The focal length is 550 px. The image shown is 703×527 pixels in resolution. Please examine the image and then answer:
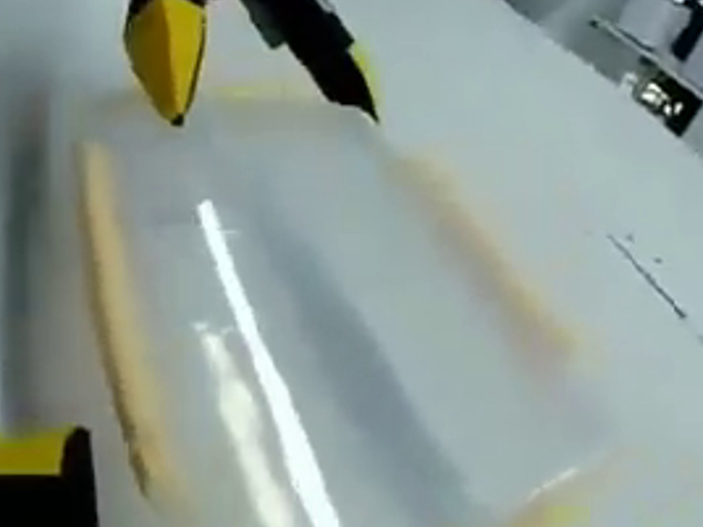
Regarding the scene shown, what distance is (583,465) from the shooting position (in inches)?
10.03

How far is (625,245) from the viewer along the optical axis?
47.3 cm

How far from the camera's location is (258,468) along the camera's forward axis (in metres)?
0.199

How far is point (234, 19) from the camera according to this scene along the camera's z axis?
1.677 feet

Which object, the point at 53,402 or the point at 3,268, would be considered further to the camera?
the point at 3,268

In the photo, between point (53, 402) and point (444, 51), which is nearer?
point (53, 402)

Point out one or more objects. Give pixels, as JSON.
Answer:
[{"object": "blurred clear plastic storage box", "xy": [302, 363]}]

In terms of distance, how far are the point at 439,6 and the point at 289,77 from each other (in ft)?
2.025

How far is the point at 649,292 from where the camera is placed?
421 mm

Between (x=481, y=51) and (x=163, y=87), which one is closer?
(x=163, y=87)

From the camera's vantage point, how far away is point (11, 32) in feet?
1.120

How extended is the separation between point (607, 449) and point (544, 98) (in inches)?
23.38

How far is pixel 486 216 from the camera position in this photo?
0.409 metres

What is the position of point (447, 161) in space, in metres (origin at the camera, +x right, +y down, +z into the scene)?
(0.080, -0.085, 0.451)

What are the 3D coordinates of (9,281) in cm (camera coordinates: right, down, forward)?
(-14.9, 1.2, 20.8)

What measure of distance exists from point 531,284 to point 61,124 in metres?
0.319

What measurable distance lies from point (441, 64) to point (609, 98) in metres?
0.500

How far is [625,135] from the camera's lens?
0.789 metres
